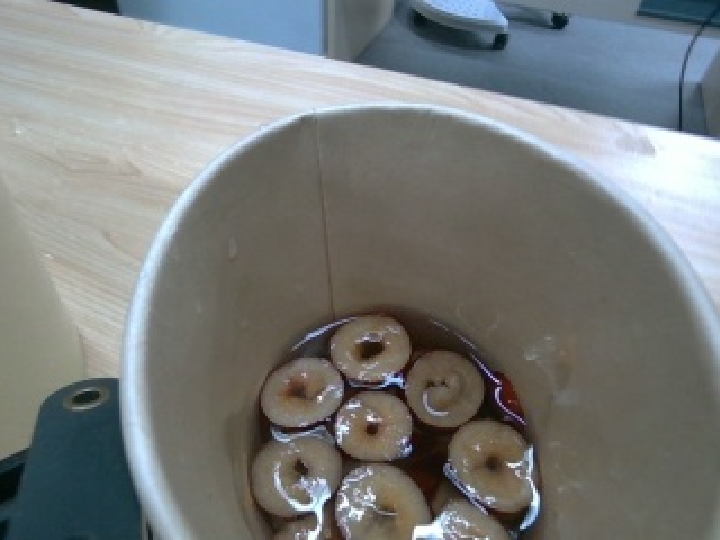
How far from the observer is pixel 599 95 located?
1.60 metres

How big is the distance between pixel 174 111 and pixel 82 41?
0.15 meters

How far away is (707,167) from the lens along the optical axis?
0.32m

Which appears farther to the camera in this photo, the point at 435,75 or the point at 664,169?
the point at 435,75

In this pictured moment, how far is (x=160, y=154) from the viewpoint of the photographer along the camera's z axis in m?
0.30

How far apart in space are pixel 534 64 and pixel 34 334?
1874mm

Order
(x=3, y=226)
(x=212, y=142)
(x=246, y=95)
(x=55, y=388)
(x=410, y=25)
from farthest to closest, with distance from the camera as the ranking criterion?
(x=410, y=25) > (x=246, y=95) > (x=212, y=142) > (x=55, y=388) > (x=3, y=226)

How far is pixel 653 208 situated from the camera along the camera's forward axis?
29.1cm

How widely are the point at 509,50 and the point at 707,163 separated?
1664mm

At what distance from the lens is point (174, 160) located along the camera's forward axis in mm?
297

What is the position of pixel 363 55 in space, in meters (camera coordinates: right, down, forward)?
(0.010, -0.754, 1.712)

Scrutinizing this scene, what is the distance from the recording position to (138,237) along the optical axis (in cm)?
25.2

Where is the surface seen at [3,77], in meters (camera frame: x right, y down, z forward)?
(-0.269, -0.145, 0.355)

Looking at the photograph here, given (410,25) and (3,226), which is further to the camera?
(410,25)

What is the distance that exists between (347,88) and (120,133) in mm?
164

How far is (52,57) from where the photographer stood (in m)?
0.38

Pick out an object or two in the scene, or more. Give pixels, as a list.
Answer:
- paper cup (442, 327)

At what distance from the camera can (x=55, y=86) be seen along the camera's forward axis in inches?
13.78
